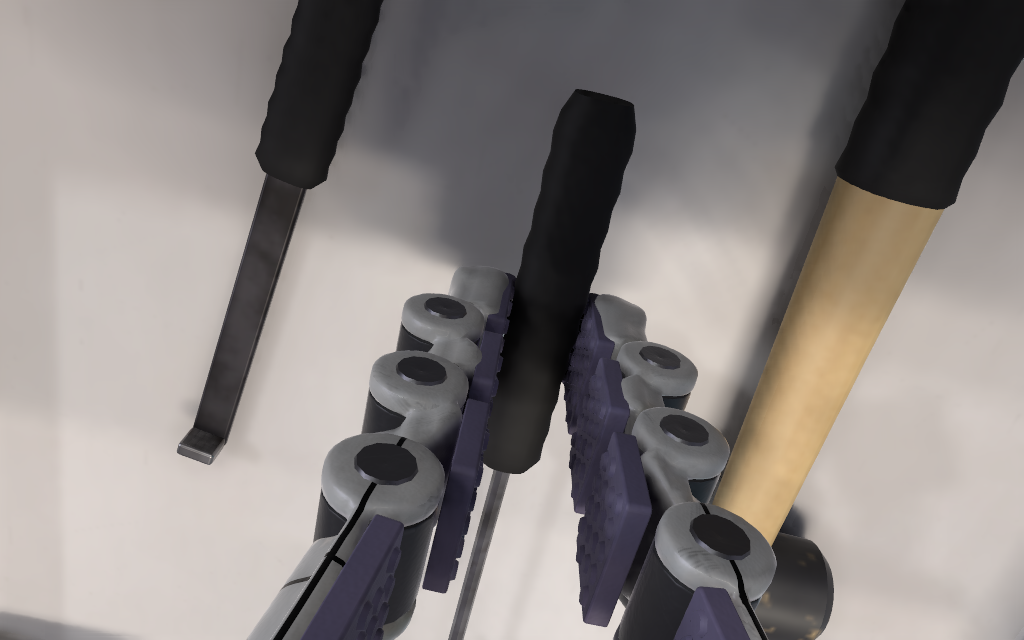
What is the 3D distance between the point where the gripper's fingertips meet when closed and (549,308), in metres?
0.013

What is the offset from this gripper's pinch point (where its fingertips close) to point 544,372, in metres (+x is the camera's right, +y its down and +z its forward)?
(0.002, 0.002, 0.010)

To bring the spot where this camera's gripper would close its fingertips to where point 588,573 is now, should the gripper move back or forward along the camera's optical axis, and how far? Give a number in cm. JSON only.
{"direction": "back", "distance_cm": 4.3}

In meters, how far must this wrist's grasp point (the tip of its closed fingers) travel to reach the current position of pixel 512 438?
0.024

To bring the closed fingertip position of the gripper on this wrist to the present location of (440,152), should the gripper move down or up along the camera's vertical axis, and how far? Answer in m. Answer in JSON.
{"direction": "up", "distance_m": 0.050}

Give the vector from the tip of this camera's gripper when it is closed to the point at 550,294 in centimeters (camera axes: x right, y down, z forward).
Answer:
(0.3, -1.5, 0.2)

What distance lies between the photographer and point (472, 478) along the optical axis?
97mm

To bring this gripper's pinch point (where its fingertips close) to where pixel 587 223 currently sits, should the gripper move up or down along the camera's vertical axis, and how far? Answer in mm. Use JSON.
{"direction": "up", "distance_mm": 28}

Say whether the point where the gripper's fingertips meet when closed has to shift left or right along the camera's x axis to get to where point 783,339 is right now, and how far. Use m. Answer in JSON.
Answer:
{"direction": "right", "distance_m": 0.060}

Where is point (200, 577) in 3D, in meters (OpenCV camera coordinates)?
(-0.101, 0.083, 0.243)

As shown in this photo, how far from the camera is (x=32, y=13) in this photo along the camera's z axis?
0.174 m

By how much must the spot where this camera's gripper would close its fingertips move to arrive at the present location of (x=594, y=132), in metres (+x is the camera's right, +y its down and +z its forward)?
(0.010, -0.044, -0.011)

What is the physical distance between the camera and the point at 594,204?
5.66 inches

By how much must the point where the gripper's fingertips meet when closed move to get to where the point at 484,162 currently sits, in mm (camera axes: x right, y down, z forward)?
(-12, -48, 33)

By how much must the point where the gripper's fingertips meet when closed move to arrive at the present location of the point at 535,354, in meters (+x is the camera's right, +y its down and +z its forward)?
(0.000, -0.002, 0.008)

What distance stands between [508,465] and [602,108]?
0.081 m

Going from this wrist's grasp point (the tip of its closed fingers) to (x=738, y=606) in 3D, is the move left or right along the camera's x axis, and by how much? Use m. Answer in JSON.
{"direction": "right", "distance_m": 0.021}

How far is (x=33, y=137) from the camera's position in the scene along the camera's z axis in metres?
0.186
